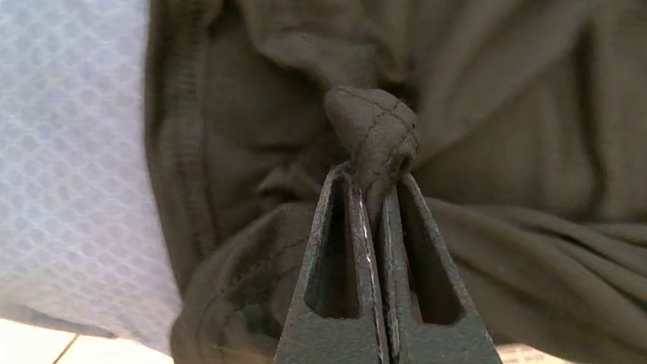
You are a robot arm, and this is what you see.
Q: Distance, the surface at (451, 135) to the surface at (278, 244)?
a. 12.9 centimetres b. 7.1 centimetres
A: b
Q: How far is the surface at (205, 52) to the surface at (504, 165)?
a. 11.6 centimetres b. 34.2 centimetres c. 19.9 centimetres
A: a
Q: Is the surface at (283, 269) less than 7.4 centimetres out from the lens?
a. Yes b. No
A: b
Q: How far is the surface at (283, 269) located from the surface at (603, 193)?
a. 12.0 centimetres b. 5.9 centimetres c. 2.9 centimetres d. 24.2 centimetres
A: a
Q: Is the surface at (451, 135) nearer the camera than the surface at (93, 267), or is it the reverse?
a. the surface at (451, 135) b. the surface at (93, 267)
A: a
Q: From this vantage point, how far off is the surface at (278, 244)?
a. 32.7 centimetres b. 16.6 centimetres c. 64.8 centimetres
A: b
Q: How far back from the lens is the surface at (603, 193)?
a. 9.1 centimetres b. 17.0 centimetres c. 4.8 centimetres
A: b
